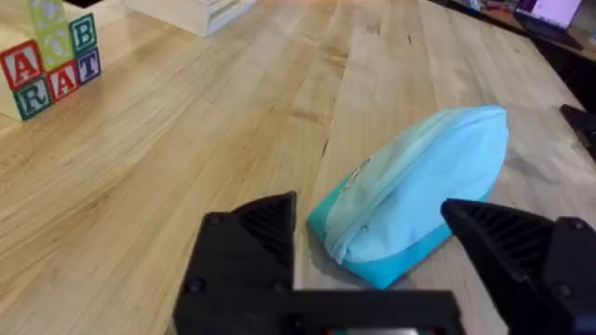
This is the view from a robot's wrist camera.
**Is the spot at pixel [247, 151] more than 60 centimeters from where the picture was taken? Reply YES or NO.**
NO

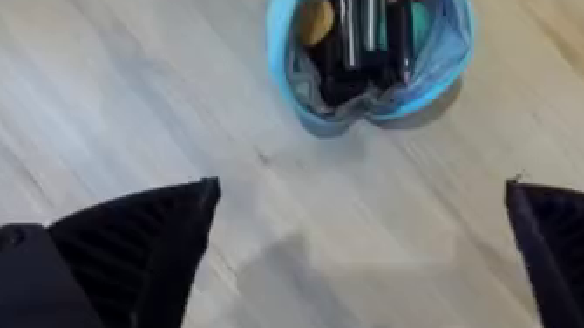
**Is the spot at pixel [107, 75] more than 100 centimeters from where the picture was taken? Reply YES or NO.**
NO

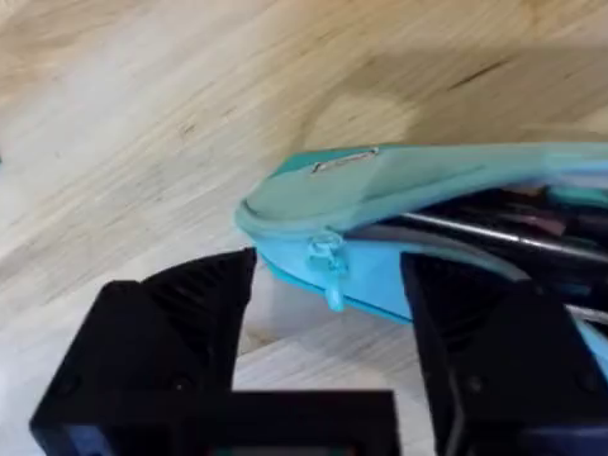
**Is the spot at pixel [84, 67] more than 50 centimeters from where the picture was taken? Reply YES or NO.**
NO

